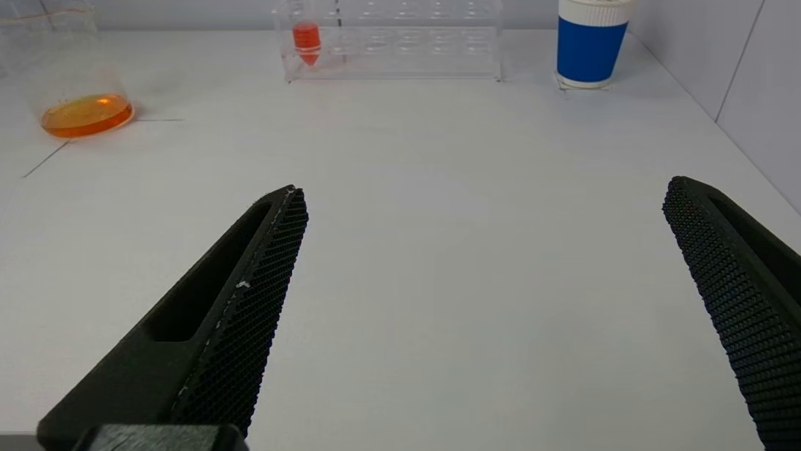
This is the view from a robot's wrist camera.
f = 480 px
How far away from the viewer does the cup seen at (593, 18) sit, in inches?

17.7

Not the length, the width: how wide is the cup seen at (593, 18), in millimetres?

63

